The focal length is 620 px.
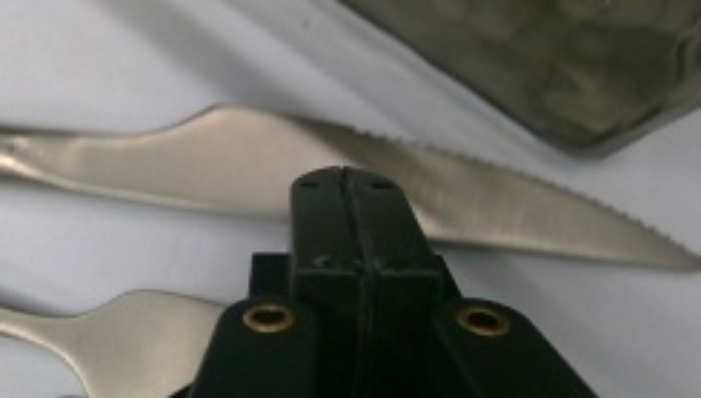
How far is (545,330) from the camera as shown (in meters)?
0.12

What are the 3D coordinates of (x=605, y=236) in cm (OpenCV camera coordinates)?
(4.7, 0.7, 12.2)

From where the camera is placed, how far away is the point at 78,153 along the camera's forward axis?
0.368 ft

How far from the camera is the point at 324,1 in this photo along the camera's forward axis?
127mm

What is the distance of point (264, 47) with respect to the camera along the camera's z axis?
12.3 centimetres

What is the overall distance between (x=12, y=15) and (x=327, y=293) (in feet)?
0.30

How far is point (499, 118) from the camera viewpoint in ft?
0.42

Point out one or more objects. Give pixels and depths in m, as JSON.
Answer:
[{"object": "fork", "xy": [144, 350], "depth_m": 0.088}]

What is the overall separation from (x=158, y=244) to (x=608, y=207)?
0.276 ft

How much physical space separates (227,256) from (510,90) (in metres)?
0.06

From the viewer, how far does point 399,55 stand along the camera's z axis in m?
0.13

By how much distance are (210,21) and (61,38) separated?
0.03 m

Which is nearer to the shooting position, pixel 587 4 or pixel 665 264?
pixel 587 4

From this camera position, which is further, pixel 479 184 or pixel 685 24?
pixel 479 184

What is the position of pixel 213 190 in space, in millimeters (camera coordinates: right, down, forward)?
(-26, -2, 114)

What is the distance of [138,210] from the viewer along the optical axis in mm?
112

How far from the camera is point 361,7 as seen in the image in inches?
4.90
